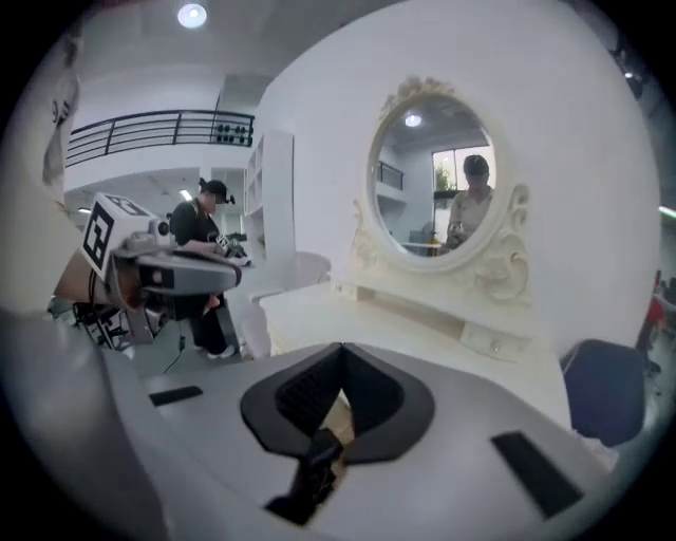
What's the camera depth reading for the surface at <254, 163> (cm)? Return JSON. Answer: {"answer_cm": 129.0}
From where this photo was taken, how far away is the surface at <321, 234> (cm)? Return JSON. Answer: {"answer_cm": 95.8}
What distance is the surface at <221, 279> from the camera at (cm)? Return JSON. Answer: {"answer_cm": 13.0}
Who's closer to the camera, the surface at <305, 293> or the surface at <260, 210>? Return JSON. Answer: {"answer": "surface at <305, 293>"}
